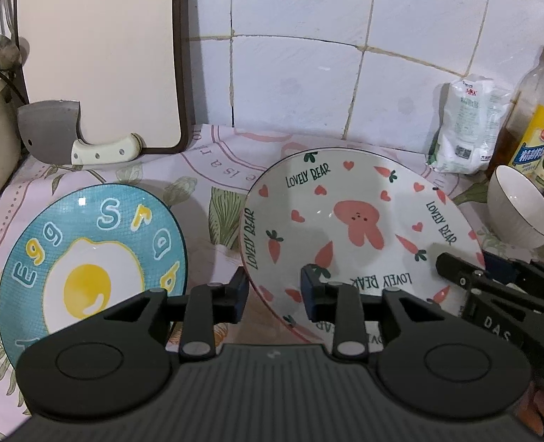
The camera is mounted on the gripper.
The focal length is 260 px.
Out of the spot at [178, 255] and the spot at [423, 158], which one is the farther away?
the spot at [423, 158]
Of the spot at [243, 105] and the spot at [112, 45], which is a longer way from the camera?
the spot at [243, 105]
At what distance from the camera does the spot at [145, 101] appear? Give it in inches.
roughly 9.9 inches
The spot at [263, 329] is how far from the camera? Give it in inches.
roughly 7.0 inches
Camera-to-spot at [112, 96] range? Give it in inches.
roughly 9.6 inches
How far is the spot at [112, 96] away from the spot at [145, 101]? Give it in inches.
roughly 1.8 inches
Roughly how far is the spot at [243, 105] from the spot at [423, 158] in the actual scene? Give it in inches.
roughly 10.2 inches
